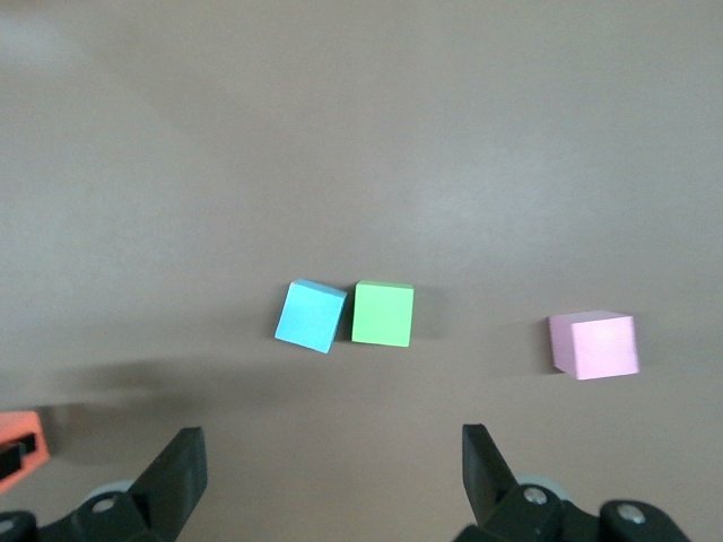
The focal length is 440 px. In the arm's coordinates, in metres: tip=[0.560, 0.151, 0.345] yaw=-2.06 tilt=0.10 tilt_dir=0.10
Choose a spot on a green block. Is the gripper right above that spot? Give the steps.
Green block: at (382, 304)
Going straight down, the gripper lands at: (366, 321)
Error right in the image ≈ 0.016 m
Error up in the image ≈ 0.017 m
Image right, in the arm's axes = (cos(yaw), sin(yaw)) = (cos(-2.06), sin(-2.06)) = (-0.470, -0.883)
Image up, in the arm's axes = (-sin(yaw), cos(yaw)) = (0.883, -0.470)
Move = error right × image right + error up × image up = 0.016 × (-0.470, -0.883) + 0.017 × (0.883, -0.470) = (0.007, -0.022) m
Goal = tip + move = (0.560, 0.151) + (0.007, -0.022) = (0.567, 0.129) m
Distance to move = √(0.007² + (-0.022)²) = 0.023 m
Lined up (within 0.02 m)? 0.023 ≥ 0.02, so no
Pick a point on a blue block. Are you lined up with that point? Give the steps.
Blue block: at (312, 307)
Going straight down, the gripper lands at: (366, 321)
Error right in the image ≈ -0.056 m
Error up in the image ≈ 0.014 m
Image right, in the arm's axes = (cos(yaw), sin(yaw)) = (cos(-2.06), sin(-2.06)) = (-0.470, -0.883)
Image up, in the arm's axes = (-sin(yaw), cos(yaw)) = (0.883, -0.470)
Move = error right × image right + error up × image up = -0.056 × (-0.470, -0.883) + 0.014 × (0.883, -0.470) = (0.039, 0.043) m
Goal = tip + move = (0.560, 0.151) + (0.039, 0.043) = (0.599, 0.194) m
Distance to move = √(0.039² + 0.043²) = 0.058 m
Lined up (within 0.02 m)? 0.058 ≥ 0.02, so no
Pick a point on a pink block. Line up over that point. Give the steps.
Pink block: at (593, 343)
Going straight down, the gripper lands at: (366, 321)
Error right in the image ≈ 0.233 m
Error up in the image ≈ -0.028 m
Image right, in the arm's axes = (cos(yaw), sin(yaw)) = (cos(-2.06), sin(-2.06)) = (-0.470, -0.883)
Image up, in the arm's axes = (-sin(yaw), cos(yaw)) = (0.883, -0.470)
Move = error right × image right + error up × image up = 0.233 × (-0.470, -0.883) + (-0.028) × (0.883, -0.470) = (-0.134, -0.193) m
Goal = tip + move = (0.560, 0.151) + (-0.134, -0.193) = (0.426, -0.042) m
Distance to move = √((-0.134)² + (-0.193)²) = 0.235 m
Lined up before the move (within 0.02 m)? 0.235 ≥ 0.02, so no
